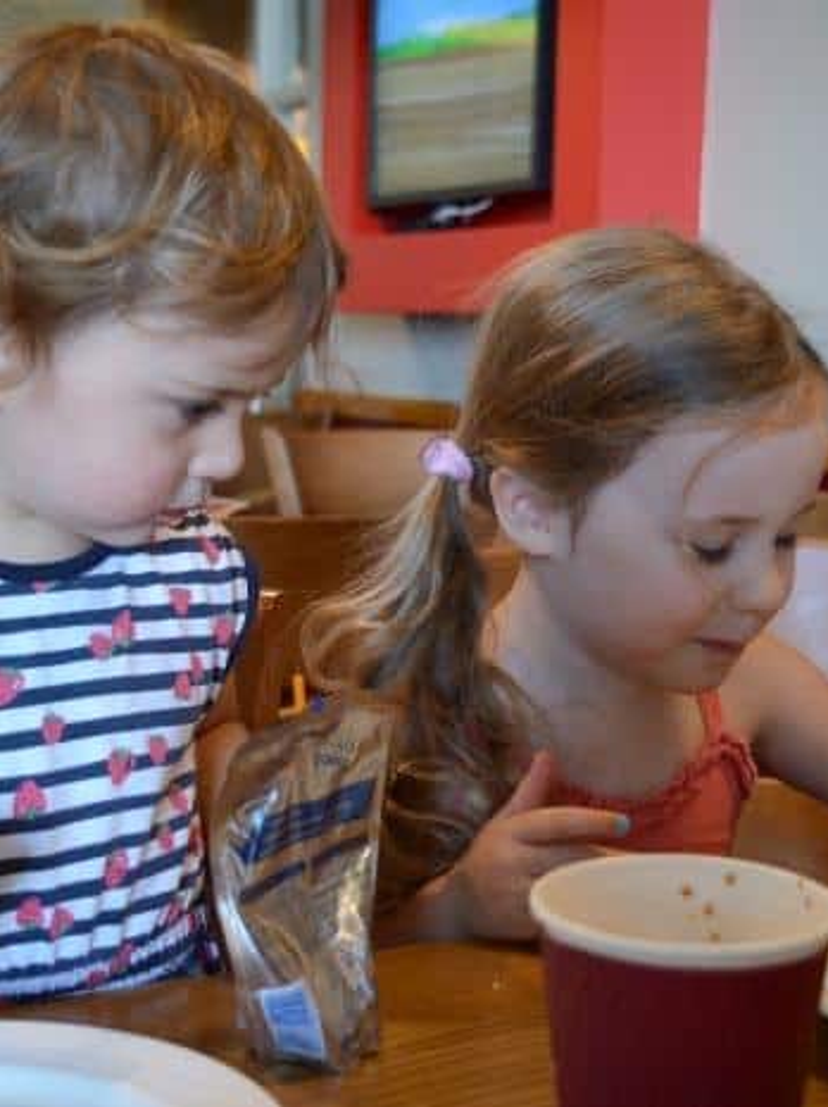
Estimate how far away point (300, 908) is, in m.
0.72
